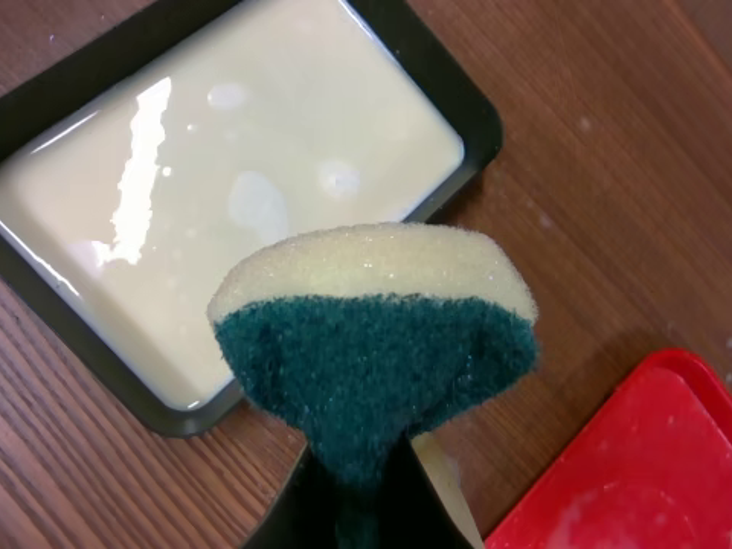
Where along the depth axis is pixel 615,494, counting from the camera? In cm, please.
34.3 cm
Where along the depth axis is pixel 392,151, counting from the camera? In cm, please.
32.7 cm
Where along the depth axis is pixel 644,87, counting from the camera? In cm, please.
40.3 cm
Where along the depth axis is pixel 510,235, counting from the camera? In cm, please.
34.9 cm
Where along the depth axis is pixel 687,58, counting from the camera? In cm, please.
42.1 cm
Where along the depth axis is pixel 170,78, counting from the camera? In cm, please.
29.4 cm
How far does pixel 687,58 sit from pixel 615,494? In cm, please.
36.1 cm
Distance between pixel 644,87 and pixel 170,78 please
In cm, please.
36.3 cm
